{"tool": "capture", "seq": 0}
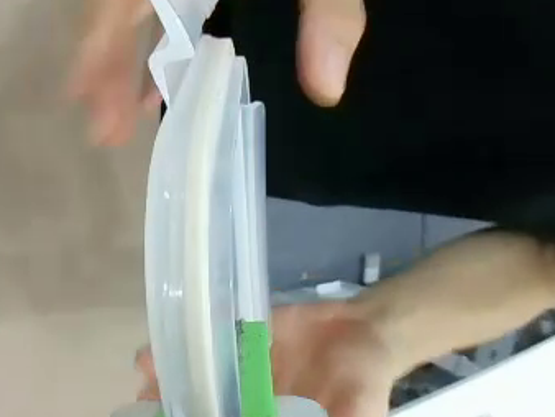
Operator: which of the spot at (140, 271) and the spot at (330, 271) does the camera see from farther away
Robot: spot at (330, 271)
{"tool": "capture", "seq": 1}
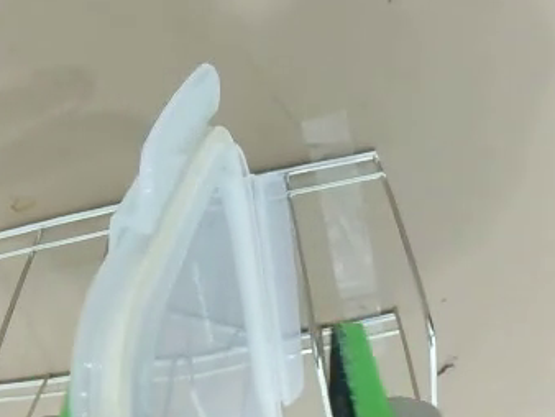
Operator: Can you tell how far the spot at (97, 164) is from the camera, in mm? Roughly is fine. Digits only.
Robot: 235
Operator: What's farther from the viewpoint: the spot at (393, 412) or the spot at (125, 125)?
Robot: spot at (125, 125)
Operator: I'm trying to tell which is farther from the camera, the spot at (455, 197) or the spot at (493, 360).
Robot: spot at (493, 360)
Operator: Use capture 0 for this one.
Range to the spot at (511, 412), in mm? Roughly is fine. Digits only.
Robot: 1128
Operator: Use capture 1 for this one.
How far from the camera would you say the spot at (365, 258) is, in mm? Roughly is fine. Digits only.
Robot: 255
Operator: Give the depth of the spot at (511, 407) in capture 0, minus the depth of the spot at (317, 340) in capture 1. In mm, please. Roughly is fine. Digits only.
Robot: 862
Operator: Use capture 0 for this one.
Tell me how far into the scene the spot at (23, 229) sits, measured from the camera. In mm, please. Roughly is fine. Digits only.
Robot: 431
